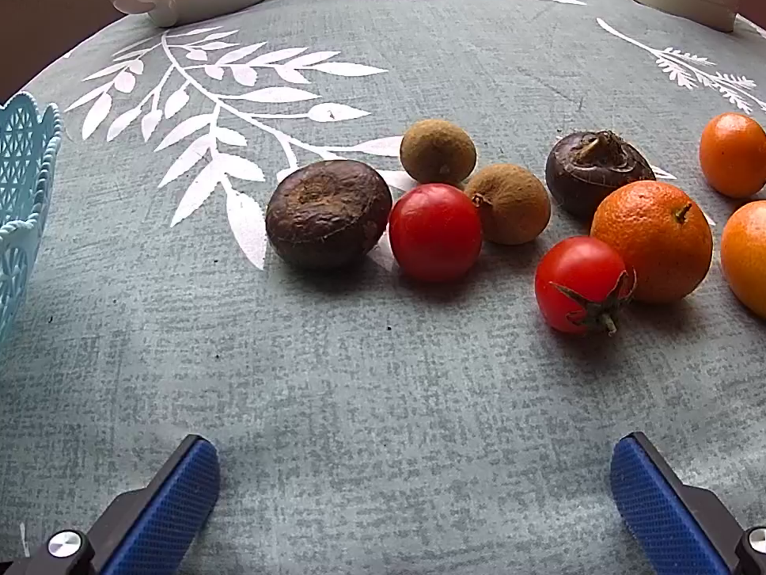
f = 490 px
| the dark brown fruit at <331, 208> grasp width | 0.040 meters |
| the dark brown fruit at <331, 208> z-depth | 0.142 meters |
